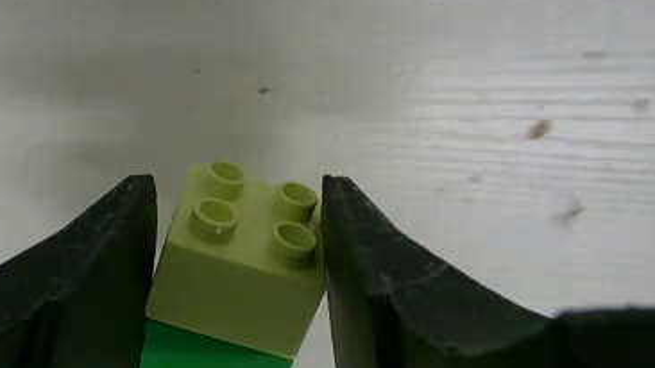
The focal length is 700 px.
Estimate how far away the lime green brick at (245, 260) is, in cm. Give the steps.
Actual span ≈ 3.3 cm
Endpoints: (222, 338), (269, 184)
Apparent span = √((269 - 222)² + (338 - 184)²) = 161 px
Depth = focal length · actual span / apparent span = 700 · 3.3 / 161 = 14.3 cm
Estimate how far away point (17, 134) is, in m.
0.194
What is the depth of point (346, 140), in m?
0.183
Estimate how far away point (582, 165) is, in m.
0.179
